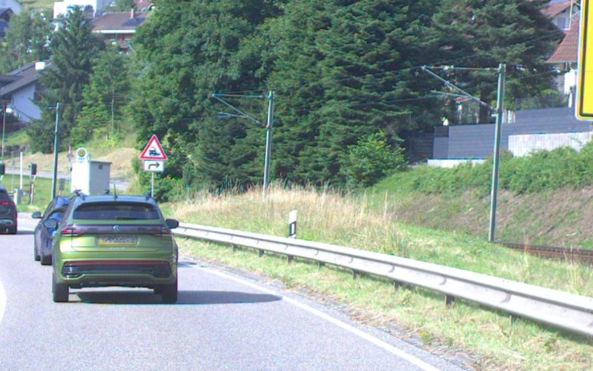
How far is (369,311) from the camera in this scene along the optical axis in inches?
1139

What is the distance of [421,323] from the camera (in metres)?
25.4

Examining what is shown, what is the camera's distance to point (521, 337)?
21.0m

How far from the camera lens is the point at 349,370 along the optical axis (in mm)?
19784

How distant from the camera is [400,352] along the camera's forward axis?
71.9 ft

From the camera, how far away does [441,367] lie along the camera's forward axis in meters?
20.1

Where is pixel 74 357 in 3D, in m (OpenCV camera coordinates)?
(-2.05, 1.57, 21.14)

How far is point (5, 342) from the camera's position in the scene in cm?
2284

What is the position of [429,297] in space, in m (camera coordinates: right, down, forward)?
(1.62, 1.35, 27.82)

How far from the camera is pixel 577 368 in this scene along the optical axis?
17.9 m

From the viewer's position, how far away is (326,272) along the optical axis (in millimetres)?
36341

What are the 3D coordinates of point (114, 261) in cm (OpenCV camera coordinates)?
(-241, 100, 3036)
